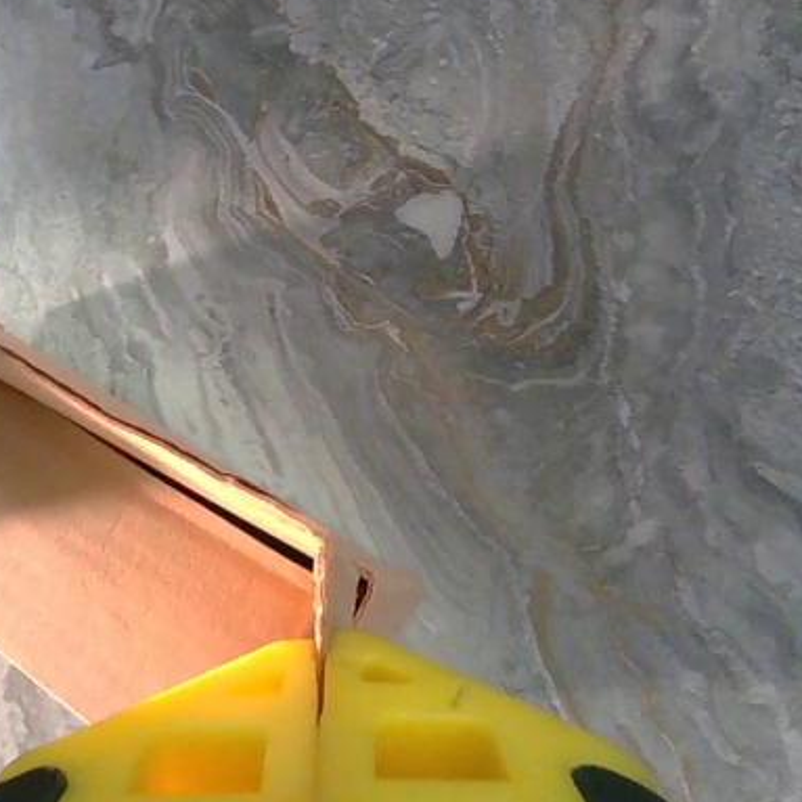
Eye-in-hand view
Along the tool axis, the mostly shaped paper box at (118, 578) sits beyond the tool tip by 2.8 centimetres.
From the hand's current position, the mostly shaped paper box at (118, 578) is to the left.
